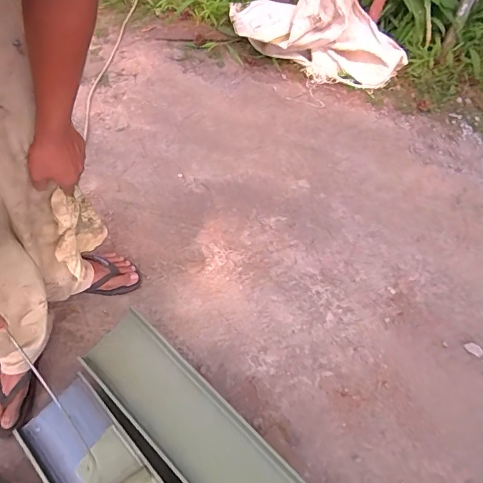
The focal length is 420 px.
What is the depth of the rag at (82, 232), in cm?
82.4
